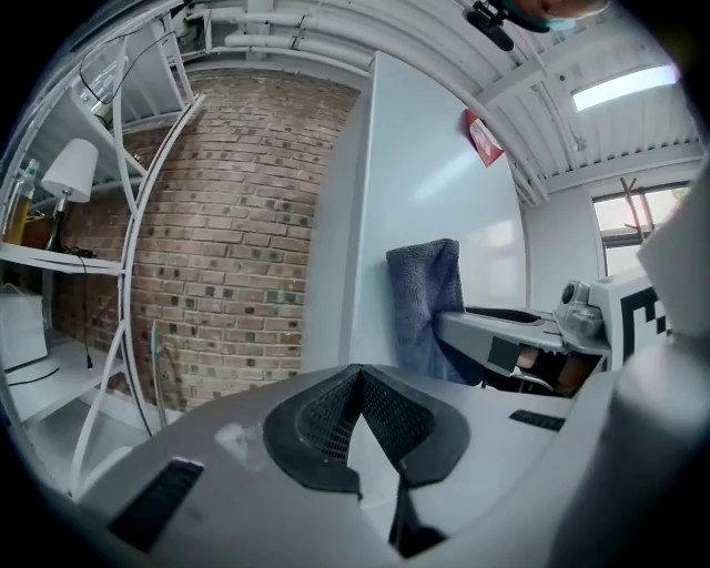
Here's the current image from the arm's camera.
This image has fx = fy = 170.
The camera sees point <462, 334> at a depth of 4.5 inches.
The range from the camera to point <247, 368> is 24.2 inches.
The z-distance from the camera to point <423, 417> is 2.3 inches.
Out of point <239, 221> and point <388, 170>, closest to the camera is point <388, 170>.
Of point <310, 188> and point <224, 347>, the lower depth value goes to point <224, 347>.
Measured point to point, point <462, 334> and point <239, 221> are 33.0 inches apart.
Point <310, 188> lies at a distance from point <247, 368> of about 34.8 inches.
